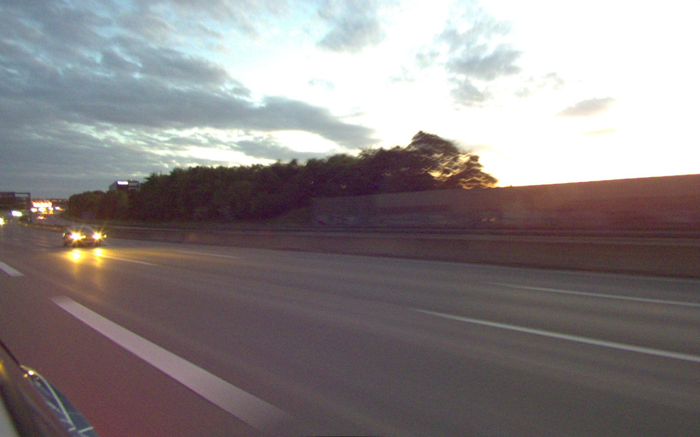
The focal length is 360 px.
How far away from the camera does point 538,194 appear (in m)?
32.3

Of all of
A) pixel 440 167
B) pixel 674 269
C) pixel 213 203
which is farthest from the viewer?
pixel 213 203

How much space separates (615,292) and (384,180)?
46.3 meters

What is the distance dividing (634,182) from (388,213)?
74.9ft

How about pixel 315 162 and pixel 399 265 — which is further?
pixel 315 162

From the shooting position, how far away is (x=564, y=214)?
101 feet

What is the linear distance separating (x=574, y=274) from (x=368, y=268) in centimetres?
621

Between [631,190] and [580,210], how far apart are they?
3.61 meters

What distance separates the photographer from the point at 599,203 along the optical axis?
96.2ft

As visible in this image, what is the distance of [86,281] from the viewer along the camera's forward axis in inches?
392

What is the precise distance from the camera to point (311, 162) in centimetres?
6671

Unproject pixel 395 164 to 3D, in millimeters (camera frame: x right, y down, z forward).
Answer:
(7198, -7316, 51880)

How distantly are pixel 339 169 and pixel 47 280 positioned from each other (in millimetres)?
53949

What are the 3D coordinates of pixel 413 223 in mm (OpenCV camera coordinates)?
(7790, 630, 40819)

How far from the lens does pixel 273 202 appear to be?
2546 inches

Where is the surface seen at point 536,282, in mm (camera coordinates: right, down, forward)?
(4866, 1603, 9200)

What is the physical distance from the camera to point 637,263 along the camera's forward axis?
10.4 m

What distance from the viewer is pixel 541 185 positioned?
32191 mm

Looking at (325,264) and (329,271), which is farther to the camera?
(325,264)

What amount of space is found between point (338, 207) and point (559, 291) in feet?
134

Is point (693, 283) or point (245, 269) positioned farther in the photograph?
point (245, 269)

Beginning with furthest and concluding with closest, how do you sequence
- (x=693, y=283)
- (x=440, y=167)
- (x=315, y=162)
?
(x=315, y=162), (x=440, y=167), (x=693, y=283)

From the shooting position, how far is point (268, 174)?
2687 inches
